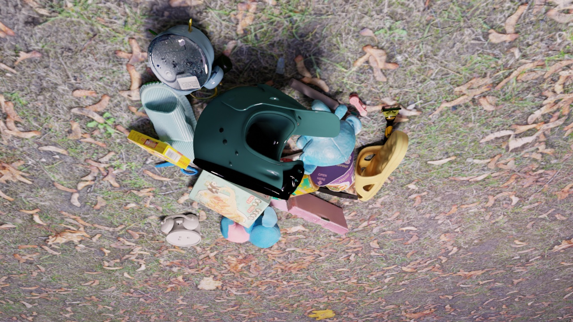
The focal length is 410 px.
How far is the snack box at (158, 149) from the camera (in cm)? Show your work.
Opposite edges: (129, 134), (189, 163)
True size ≈ 15.2 cm
Size in pixels = √((189 − 129)² + (163 − 134)²) = 67 px
Depth = focal length × true size ÷ size in pixels = 410 × 15.2 ÷ 67 = 93.0 cm
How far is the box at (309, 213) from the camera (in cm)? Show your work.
Opposite edges: (271, 199), (348, 231)
True size ≈ 24.6 cm
Size in pixels = √((348 − 271)² + (231 − 199)²) = 83 px
Depth = focal length × true size ÷ size in pixels = 410 × 24.6 ÷ 83 = 121.5 cm
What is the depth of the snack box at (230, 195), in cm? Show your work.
Opposite edges: (193, 185), (262, 213)
True size ≈ 20.0 cm
Size in pixels = √((262 − 193)² + (213 − 185)²) = 74 px
Depth = focal length × true size ÷ size in pixels = 410 × 20.0 ÷ 74 = 110.8 cm
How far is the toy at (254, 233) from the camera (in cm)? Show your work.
Opposite edges: (220, 227), (279, 227)
True size ≈ 18.1 cm
Size in pixels = 279 − 220 = 59 px
Depth = focal length × true size ÷ size in pixels = 410 × 18.1 ÷ 59 = 125.8 cm
